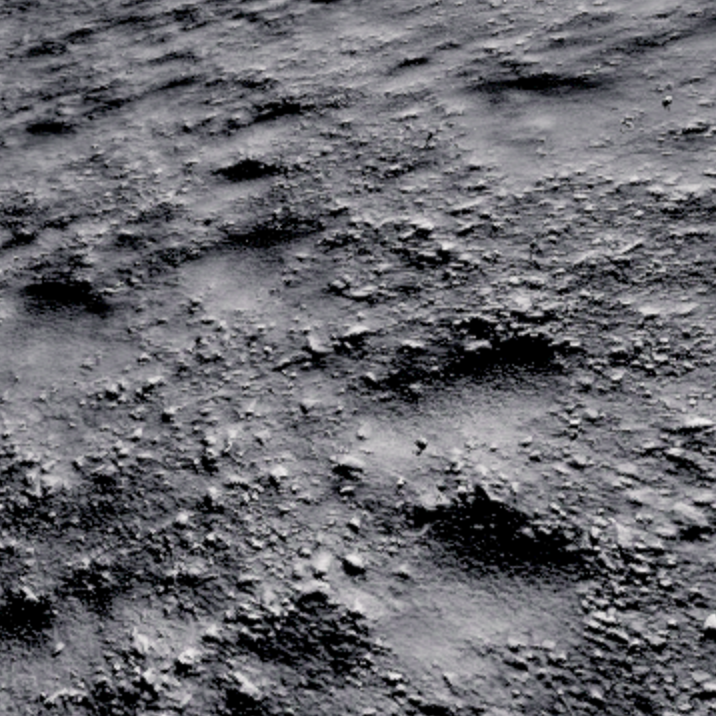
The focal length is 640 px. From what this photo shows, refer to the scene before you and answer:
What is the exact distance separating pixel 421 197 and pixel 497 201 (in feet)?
1.80

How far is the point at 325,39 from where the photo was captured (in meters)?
7.57

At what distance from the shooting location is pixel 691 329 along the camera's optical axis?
3323mm

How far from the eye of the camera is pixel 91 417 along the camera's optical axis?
383cm

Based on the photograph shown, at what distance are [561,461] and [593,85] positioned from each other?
11.6 feet

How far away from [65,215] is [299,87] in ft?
8.94

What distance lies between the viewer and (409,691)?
2.37 m

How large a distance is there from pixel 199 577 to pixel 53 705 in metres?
0.82

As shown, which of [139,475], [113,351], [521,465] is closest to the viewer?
[521,465]

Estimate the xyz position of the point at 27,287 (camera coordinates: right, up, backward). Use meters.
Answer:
(-2.83, 0.60, -5.19)

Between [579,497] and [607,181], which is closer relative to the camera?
[579,497]

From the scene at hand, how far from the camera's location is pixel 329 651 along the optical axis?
253cm

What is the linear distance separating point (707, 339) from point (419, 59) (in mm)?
4386

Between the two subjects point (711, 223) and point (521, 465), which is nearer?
point (521, 465)

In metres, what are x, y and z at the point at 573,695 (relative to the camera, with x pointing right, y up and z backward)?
(0.73, -1.17, -2.27)

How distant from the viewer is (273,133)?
6.12 metres

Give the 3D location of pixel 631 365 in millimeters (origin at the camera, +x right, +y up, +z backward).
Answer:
(1273, -45, -3239)

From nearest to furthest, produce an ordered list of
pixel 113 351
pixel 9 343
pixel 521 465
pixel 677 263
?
pixel 521 465
pixel 677 263
pixel 113 351
pixel 9 343

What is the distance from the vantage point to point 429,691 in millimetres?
2358

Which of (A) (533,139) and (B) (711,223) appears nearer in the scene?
(B) (711,223)

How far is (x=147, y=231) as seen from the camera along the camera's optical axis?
5.37 metres

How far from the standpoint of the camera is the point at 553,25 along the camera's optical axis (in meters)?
6.24

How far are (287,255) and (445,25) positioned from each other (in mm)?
3780
